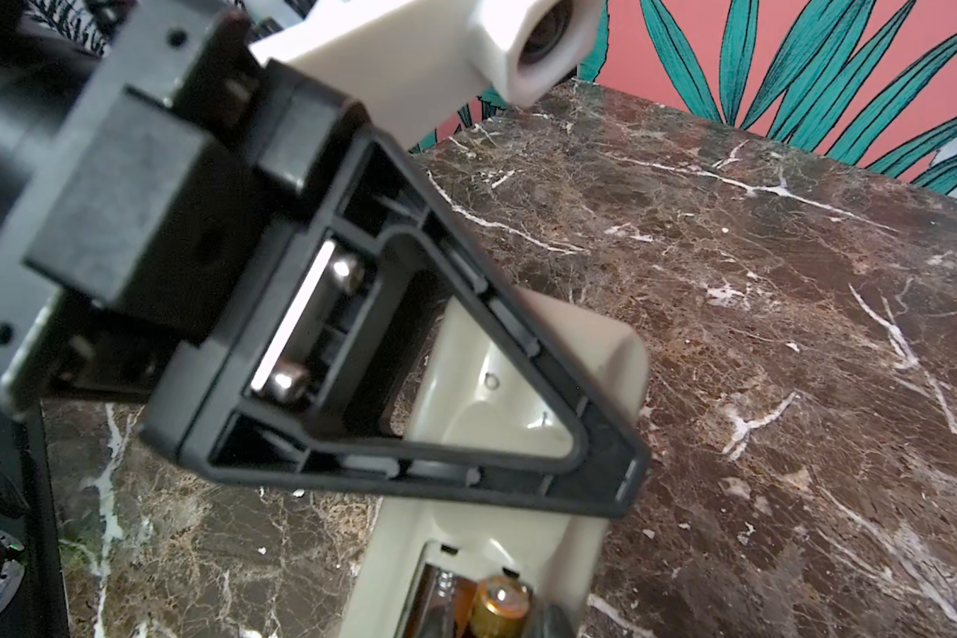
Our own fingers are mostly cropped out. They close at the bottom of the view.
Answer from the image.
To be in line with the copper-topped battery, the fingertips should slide 0.2 centimeters to the right.
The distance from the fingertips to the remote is 5.6 centimeters.
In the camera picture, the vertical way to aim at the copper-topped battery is up.
